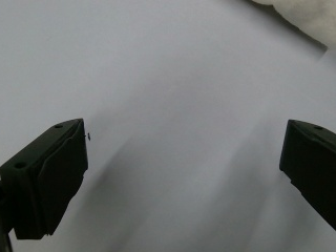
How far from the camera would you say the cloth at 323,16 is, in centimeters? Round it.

13 cm

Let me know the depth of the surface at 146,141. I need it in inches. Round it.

5 in

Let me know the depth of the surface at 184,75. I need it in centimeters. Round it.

13 cm

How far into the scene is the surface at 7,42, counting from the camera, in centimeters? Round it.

14 cm

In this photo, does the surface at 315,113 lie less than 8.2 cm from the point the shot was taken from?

No

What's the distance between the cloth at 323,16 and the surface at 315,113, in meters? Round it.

0.06 m

